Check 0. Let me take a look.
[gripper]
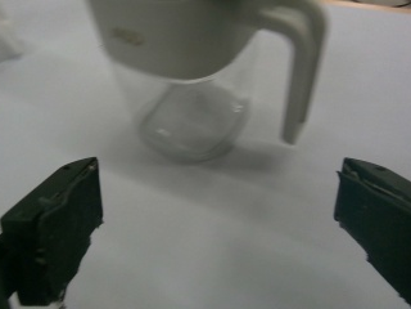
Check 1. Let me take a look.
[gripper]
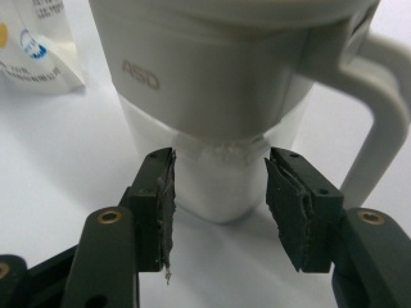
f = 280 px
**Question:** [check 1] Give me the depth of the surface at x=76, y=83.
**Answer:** 211 millimetres

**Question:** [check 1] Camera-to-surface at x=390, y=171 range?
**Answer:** 163 millimetres

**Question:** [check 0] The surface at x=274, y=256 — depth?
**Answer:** 148 millimetres

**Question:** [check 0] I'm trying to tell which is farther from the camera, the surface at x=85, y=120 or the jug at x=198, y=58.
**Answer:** the surface at x=85, y=120

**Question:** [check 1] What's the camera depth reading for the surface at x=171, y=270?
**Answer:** 132 millimetres

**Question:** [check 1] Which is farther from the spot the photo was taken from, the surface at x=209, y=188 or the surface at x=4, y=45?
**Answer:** the surface at x=4, y=45

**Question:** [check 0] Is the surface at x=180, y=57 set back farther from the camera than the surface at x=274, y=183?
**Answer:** no

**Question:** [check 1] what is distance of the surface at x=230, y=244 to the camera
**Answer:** 139 millimetres

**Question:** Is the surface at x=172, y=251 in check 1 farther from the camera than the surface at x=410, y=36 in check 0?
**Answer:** no

